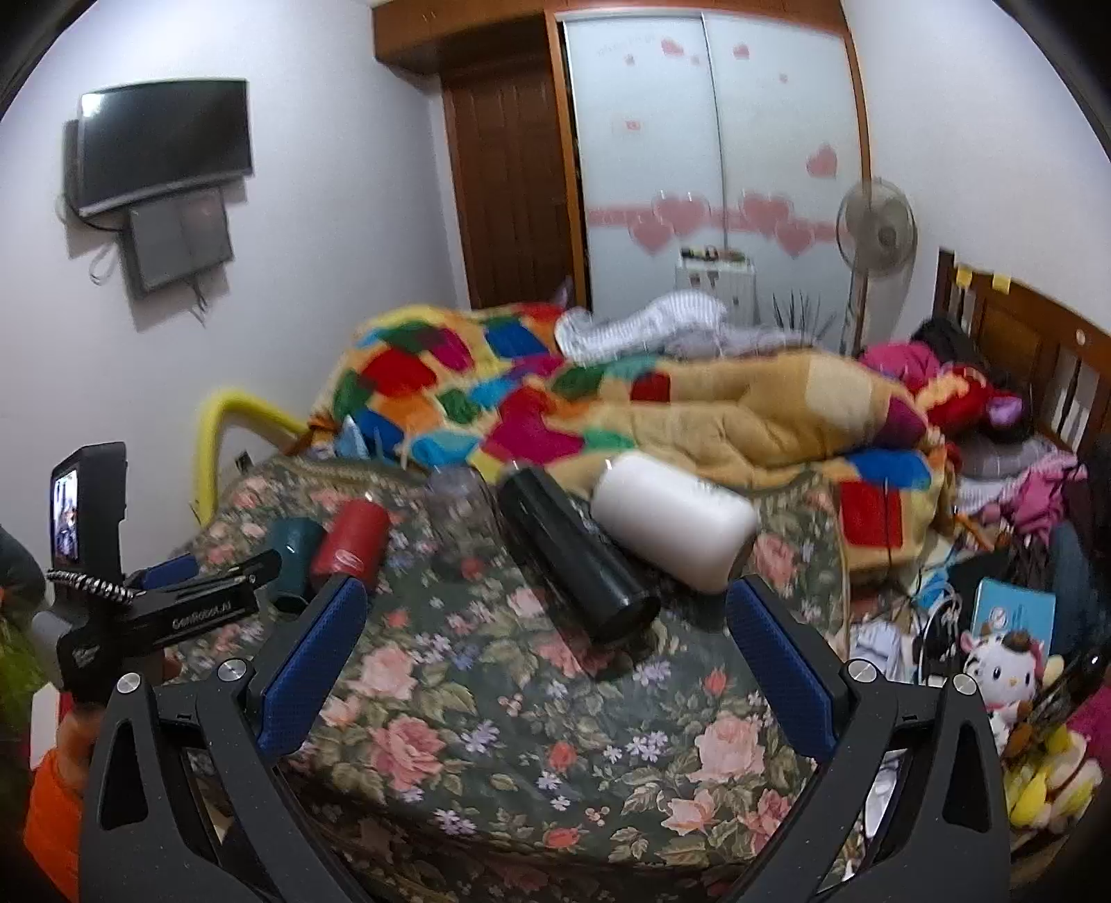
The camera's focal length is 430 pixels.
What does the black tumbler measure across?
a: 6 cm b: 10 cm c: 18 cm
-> a
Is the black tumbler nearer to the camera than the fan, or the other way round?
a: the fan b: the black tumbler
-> b
